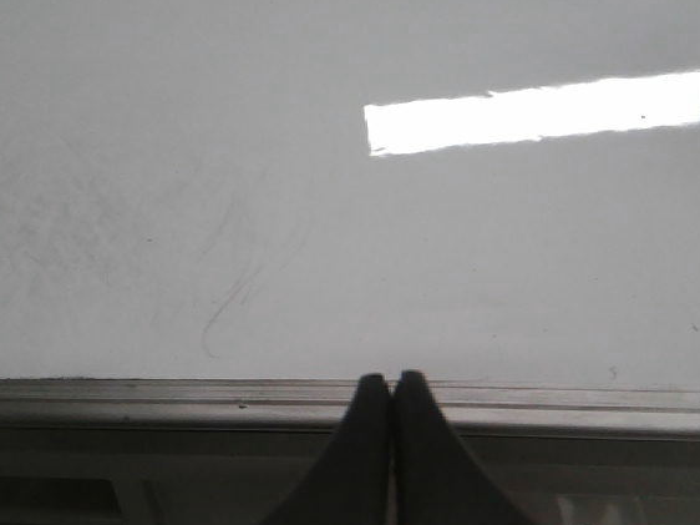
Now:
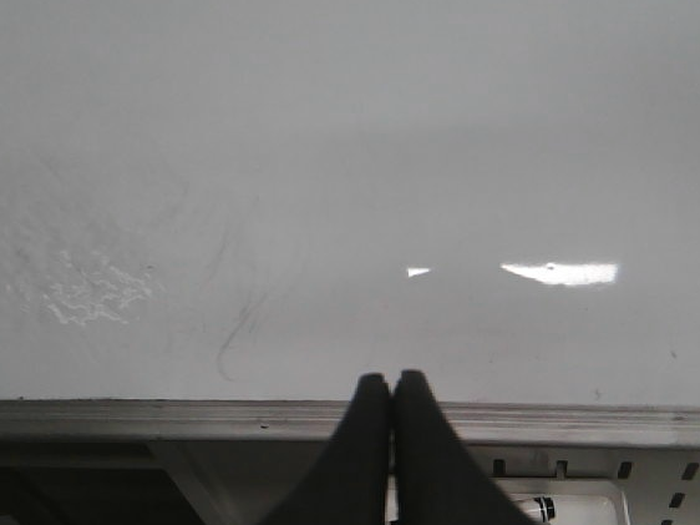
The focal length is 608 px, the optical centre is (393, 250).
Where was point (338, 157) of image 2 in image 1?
[347, 136]
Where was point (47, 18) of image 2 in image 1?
[100, 24]
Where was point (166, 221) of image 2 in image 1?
[173, 196]
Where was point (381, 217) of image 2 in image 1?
[385, 190]
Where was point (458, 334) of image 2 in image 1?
[460, 306]
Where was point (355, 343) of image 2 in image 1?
[350, 316]
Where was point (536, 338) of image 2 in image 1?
[543, 310]
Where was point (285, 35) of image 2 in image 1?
[308, 34]
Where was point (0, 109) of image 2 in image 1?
[40, 98]
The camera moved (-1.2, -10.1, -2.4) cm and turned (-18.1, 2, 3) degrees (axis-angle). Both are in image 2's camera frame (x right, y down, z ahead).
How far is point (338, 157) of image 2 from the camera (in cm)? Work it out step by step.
Match in image 1: (347, 136)
Lens distortion: small
Without the rotation = (347, 136) rotated by (18.1, -2, -3) degrees = (306, -80)
Parallax in y = -80 - 157 = -237 px
Pixels from centre = -80 - 250 = -330 px
Depth = (focal length * move down - pixels from centre * move ahead) / parallax = (608 * (-10.1) - (-330) * (-2.4)) / (-237) = (-6140.8 - 792) / (-237) = -6932.8 / (-237) = 29.3 cm
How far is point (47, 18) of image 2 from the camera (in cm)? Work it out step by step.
Match in image 1: (100, 24)
Lens distortion: small
Without the rotation = (100, 24) rotated by (18.1, -2, -3) degrees = (-7, -220)
Parallax in y = -220 - 18 = -238 px
Pixels from centre = -220 - 250 = -470 px
Depth = (focal length * move down - pixels from centre * move ahead) / parallax = (608 * (-10.1) - (-470) * (-2.4)) / (-238) = (-6140.8 - 1128) / (-238) = -7268.8 / (-238) = 30.5 cm
